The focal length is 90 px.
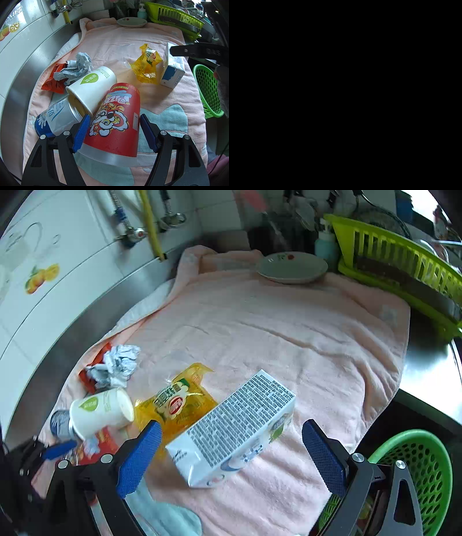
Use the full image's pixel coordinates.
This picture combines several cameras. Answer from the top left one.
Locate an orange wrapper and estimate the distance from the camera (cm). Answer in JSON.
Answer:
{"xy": [53, 84], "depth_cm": 18.8}

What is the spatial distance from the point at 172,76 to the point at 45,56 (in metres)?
0.39

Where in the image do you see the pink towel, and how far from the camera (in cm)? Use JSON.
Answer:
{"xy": [114, 38], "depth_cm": 31.7}

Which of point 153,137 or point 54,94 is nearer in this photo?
point 153,137

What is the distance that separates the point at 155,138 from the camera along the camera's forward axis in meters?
0.07

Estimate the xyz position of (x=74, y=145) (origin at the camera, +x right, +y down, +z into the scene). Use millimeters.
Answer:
(-35, 46, 61)

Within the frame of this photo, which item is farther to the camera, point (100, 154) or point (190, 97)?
point (190, 97)

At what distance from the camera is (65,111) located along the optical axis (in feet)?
0.38

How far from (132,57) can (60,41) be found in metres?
0.31

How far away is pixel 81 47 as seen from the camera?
1.029 ft

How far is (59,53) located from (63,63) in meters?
0.10

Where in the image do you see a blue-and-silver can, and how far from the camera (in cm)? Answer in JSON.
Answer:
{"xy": [57, 116], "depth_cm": 11.4}

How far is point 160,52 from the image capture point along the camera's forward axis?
0.25 metres

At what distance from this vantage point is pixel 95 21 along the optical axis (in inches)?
15.83

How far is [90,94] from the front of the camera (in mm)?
129

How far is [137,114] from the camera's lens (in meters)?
0.11

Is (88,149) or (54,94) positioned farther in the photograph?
(54,94)

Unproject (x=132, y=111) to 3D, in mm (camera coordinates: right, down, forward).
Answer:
(20, 23, 104)

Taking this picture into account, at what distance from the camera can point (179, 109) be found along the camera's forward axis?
155mm

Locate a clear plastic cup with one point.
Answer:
[129,54]

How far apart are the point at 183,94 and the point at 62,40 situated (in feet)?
1.57

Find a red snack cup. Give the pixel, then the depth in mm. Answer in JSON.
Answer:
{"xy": [117, 114], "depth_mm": 96}

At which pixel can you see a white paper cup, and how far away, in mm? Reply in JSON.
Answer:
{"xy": [93, 86], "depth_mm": 135}
